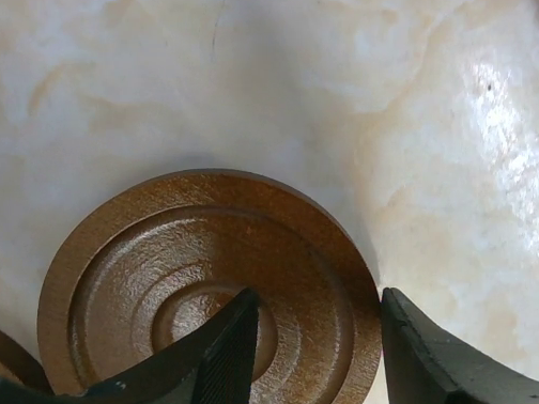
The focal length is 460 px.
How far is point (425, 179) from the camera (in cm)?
15.1
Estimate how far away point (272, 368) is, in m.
0.154
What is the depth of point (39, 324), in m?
0.142
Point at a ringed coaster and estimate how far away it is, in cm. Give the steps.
Position in the image: (179, 262)
Edge pixels: (65, 240), (372, 381)
Span in pixels = √((372 − 65)² + (381 − 240)²) = 338 px
True span ≈ 10.8 cm
Depth = focal length × true span ÷ span in pixels = 460 × 10.8 ÷ 338 = 14.7 cm
